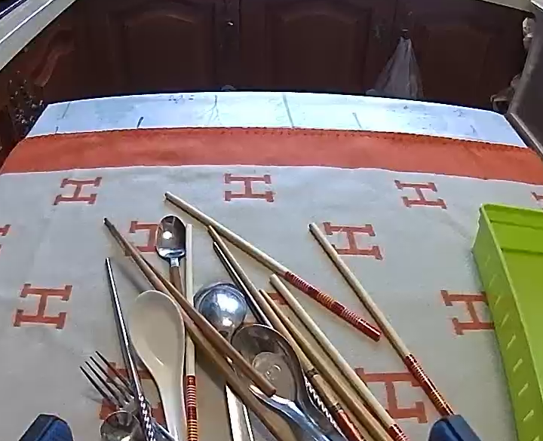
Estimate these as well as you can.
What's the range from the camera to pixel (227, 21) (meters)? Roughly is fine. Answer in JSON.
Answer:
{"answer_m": 0.99}
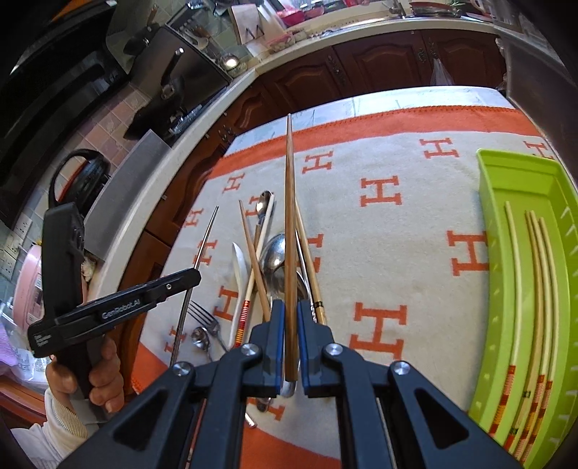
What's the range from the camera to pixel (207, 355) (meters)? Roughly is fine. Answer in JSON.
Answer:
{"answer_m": 0.23}
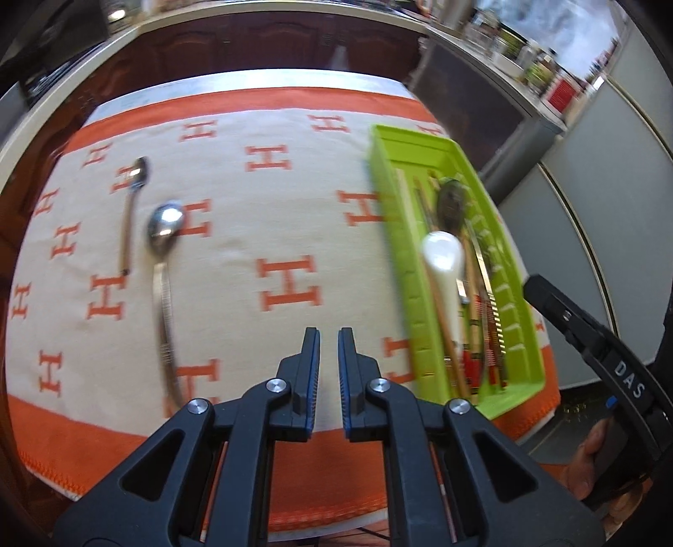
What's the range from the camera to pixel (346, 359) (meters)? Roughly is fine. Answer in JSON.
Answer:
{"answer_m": 0.09}
